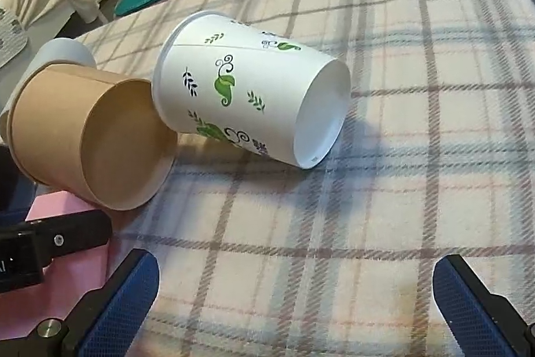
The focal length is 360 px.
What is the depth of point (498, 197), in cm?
14.0
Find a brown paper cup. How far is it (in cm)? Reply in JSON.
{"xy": [90, 134], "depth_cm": 14.9}
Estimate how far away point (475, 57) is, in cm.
18.8
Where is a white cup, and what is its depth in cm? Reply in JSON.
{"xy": [263, 93], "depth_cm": 14.4}
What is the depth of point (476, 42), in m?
0.195
